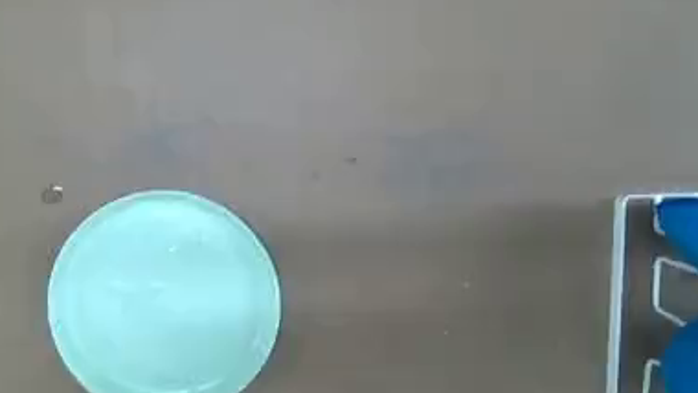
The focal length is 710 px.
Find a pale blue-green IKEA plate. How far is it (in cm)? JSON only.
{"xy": [162, 291], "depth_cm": 57.8}
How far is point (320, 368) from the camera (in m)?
0.587
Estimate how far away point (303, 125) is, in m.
0.565
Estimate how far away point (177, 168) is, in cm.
56.9
